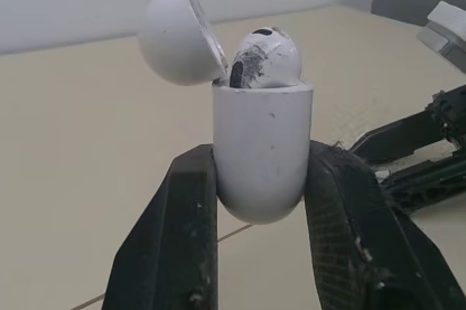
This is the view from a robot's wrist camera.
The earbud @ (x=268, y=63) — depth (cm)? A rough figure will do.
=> It's 8 centimetres away.
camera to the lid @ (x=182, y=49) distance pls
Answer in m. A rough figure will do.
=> 0.08 metres.
